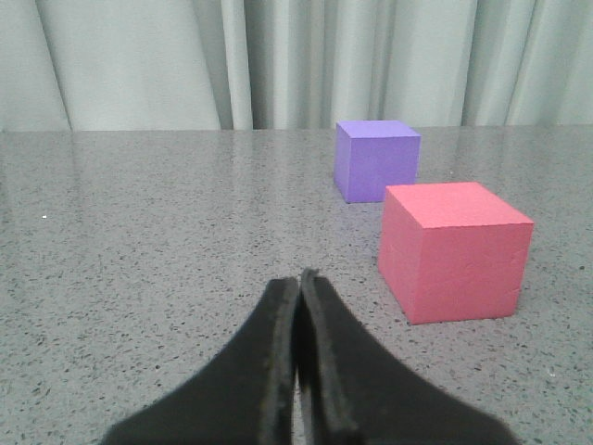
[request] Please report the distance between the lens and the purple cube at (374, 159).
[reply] 38.7 centimetres.
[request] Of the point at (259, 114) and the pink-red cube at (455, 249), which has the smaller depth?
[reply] The pink-red cube at (455, 249).
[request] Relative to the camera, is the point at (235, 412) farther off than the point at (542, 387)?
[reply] No.
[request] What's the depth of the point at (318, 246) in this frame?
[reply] 32.7 centimetres.
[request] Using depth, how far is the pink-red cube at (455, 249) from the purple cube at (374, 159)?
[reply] 16.6 centimetres.
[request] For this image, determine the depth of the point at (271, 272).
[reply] 29.5 centimetres.
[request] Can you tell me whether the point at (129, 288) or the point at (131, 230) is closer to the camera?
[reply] The point at (129, 288).
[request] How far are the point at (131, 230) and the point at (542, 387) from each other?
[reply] 28.2 centimetres.
